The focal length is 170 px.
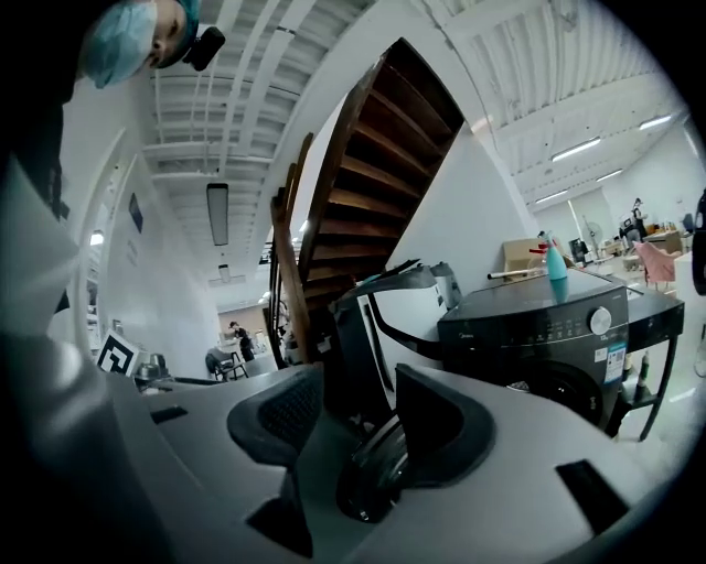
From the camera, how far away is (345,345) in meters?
1.073

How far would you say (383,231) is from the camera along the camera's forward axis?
1905 millimetres

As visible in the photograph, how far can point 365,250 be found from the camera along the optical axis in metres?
1.968

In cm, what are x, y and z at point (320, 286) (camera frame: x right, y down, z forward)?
(-41.8, 4.1, 197.8)

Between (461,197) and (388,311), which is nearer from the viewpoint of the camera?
(388,311)

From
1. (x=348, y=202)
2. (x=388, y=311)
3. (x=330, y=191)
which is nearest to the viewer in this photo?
(x=388, y=311)

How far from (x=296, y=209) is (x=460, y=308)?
163.0cm

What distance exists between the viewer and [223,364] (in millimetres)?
2252

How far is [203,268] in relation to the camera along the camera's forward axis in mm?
2755

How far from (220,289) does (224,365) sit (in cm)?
173.1

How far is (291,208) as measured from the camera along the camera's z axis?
4.823 ft

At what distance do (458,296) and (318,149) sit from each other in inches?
72.80

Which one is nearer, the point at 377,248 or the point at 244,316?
the point at 377,248

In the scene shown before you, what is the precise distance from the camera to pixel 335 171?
1.048m

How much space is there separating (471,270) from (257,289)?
409.2 cm

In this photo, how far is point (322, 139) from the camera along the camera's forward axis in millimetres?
1096

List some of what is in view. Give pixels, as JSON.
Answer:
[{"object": "sticker", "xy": [610, 356]}, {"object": "door", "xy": [375, 473]}, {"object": "knob", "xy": [601, 321]}]

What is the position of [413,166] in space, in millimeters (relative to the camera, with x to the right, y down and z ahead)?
(583, -1177, 1424)
